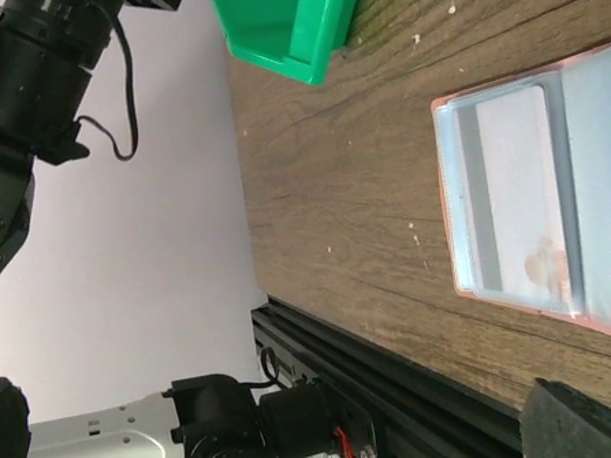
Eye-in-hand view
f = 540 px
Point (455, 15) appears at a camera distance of 26.6 cm.
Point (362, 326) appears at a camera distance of 42.8 cm.
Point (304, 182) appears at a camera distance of 50.1 cm.
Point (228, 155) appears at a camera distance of 77.8 cm.
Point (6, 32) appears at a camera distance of 26.8 cm.
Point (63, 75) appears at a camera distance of 28.2 cm.
